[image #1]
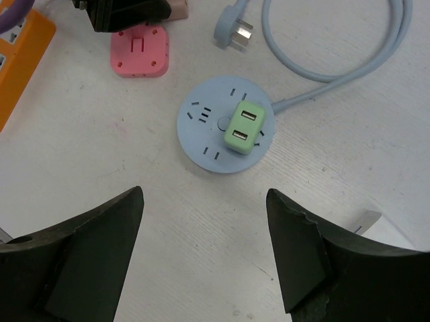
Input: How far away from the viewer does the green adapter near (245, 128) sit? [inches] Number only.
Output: 8.7
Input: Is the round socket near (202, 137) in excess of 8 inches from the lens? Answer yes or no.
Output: Yes
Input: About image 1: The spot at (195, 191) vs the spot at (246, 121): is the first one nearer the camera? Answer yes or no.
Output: No
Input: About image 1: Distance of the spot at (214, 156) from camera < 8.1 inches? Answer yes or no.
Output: No
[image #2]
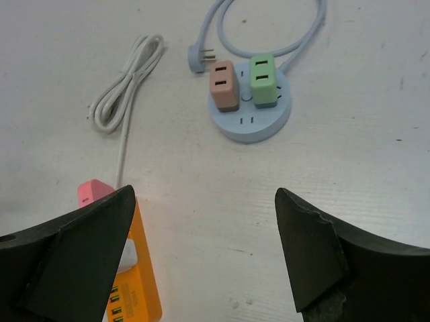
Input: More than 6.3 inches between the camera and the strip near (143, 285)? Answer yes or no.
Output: Yes
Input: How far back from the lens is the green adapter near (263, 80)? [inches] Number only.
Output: 10.5
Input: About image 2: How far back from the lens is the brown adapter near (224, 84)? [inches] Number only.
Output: 11.0
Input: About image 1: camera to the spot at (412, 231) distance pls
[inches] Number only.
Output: 10.7
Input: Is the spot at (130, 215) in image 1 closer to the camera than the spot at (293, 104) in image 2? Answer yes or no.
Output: Yes
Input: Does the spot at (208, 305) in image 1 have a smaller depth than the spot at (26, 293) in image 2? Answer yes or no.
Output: No
